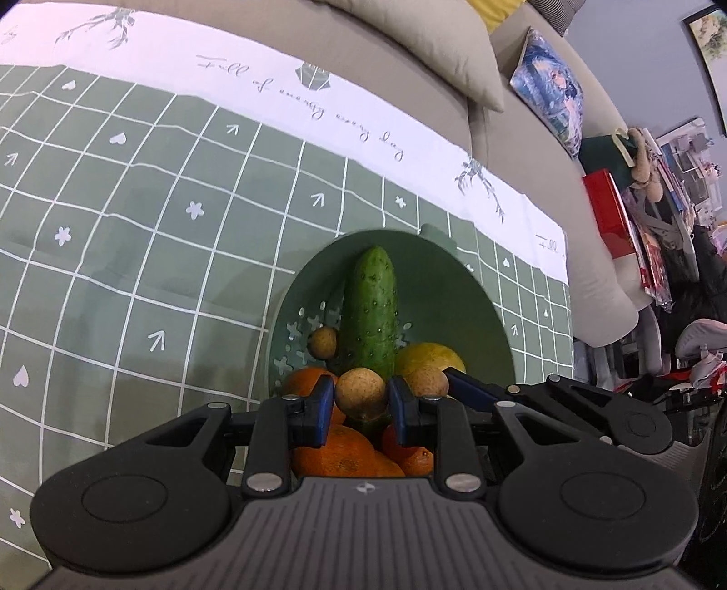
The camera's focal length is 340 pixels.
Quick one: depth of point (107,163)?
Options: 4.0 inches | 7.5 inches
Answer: 7.5 inches
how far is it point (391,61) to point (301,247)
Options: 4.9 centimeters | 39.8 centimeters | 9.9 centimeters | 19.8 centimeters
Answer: 39.8 centimeters
